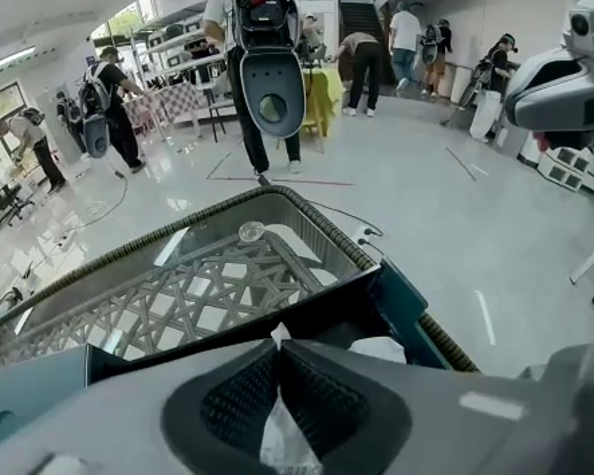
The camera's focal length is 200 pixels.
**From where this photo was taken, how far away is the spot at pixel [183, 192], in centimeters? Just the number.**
150.2

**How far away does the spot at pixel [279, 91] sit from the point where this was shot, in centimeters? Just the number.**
97.2

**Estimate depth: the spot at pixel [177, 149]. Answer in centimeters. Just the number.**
219.9

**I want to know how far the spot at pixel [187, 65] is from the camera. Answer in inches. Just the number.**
85.1

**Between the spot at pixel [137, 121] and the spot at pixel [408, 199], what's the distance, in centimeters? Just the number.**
306.2

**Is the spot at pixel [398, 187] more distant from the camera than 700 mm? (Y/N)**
Y

